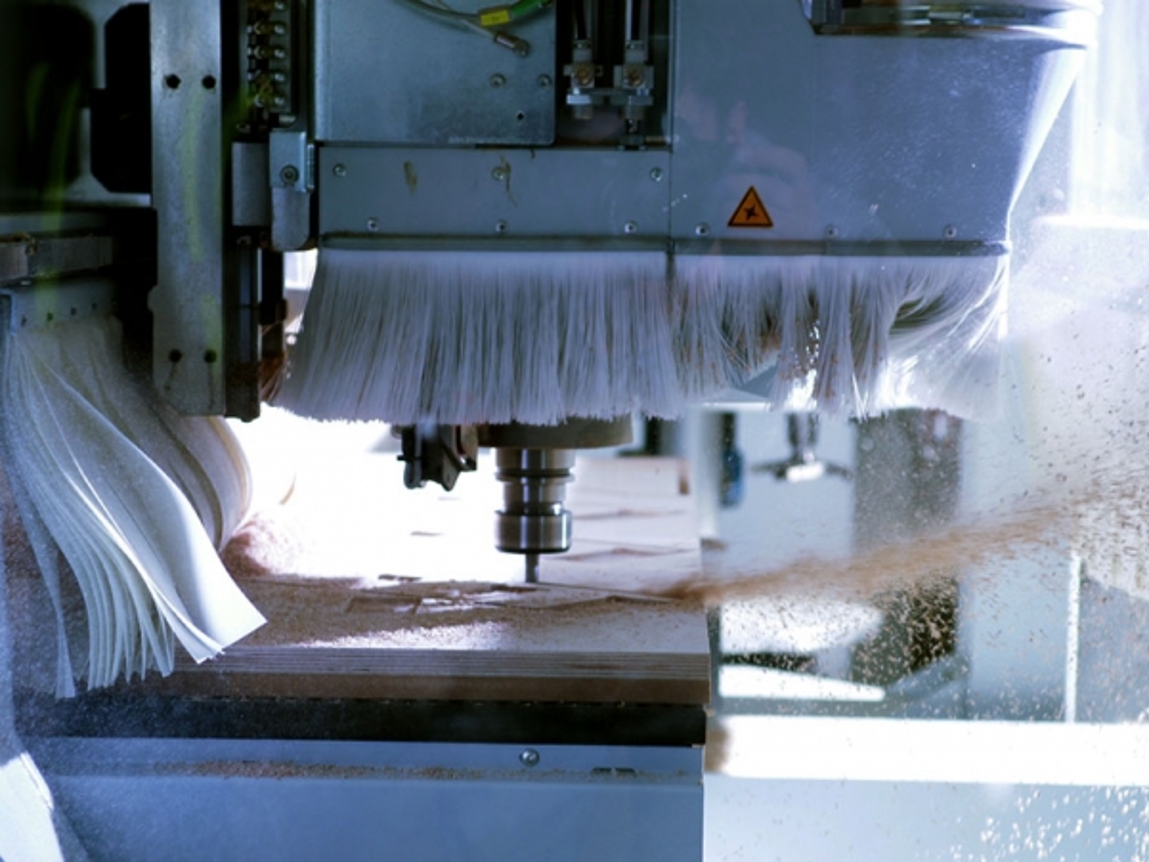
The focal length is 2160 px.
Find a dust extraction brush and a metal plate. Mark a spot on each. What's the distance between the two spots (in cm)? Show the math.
Dust extraction brush: at (637, 335), depth ≈ 173.9 cm
Metal plate: at (494, 193), depth ≈ 170.8 cm
Offset across the image ≈ 15.8 cm
Depth offset = 173.9 - 170.8 = 3.1 cm
Total distance = √(offset across the image² + depth offset²) = √(15.8² + 3.1²) = 16.1 cm
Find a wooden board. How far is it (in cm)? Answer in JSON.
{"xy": [484, 614], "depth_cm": 177.3}
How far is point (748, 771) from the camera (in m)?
2.10
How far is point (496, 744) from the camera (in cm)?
165.5
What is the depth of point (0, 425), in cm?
159.9
